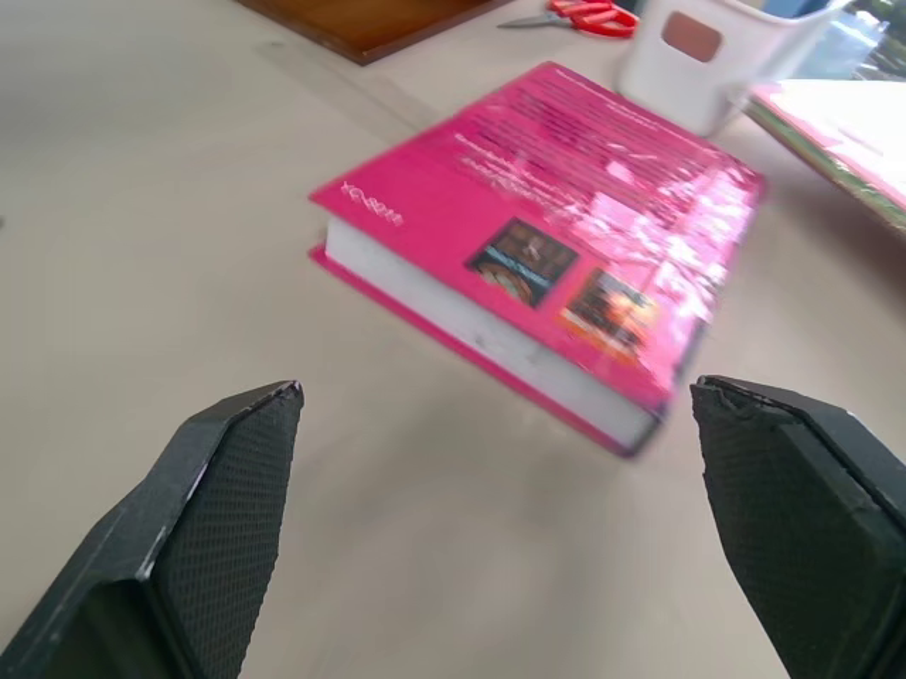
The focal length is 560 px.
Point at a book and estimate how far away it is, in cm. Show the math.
Pixel: (555, 232)
Opposite edges: (410, 140), (704, 323)
Apparent span = √((704 − 410)² + (323 − 140)²) = 346 px
True span ≈ 13.5 cm
Distance from the camera = focal length × true span / apparent span = 560 × 13.5 / 346 = 21.8 cm
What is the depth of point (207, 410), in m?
0.082
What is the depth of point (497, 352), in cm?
18.9
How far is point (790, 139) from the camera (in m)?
0.266
